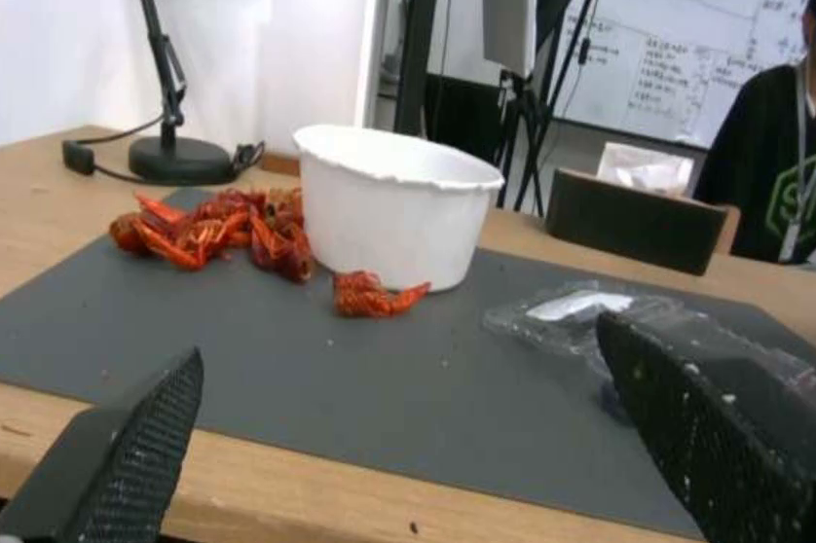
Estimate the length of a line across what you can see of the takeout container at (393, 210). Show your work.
Real size ~ 18.0 cm
Endpoints: (302, 184), (478, 234)
Size in pixels = sqrt((478 - 302)**2 + (234 - 184)**2) = 183 px
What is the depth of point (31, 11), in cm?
81.3
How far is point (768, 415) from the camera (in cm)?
7.7
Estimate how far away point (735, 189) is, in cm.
163.0
